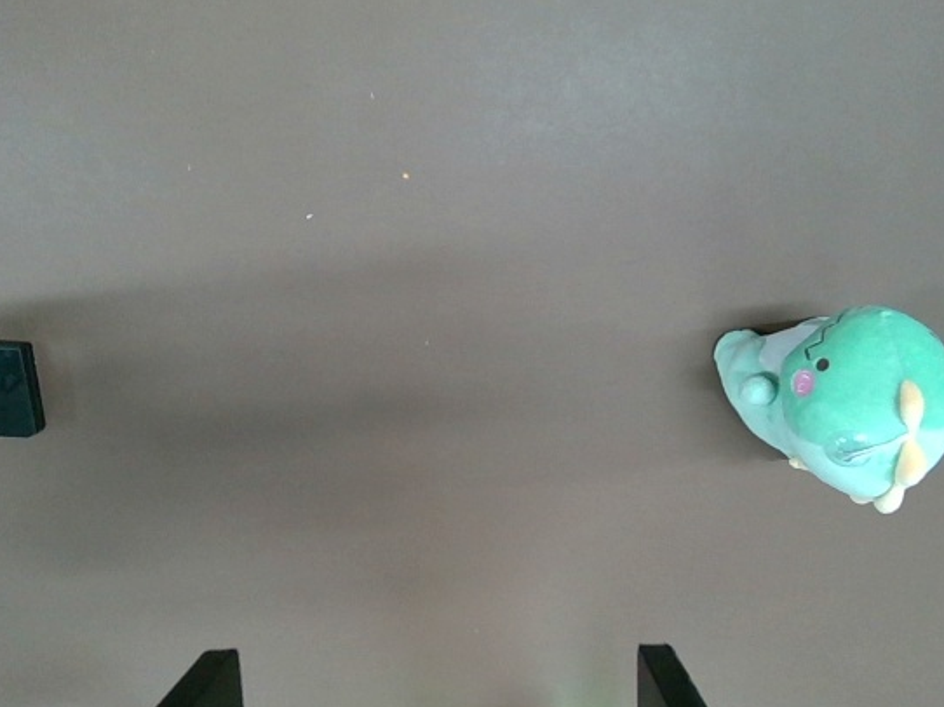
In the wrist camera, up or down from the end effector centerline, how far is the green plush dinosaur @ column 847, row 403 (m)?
0.038 meters up
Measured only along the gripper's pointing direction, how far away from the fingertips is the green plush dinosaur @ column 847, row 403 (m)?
0.246 meters
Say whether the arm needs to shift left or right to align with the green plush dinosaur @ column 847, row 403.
right
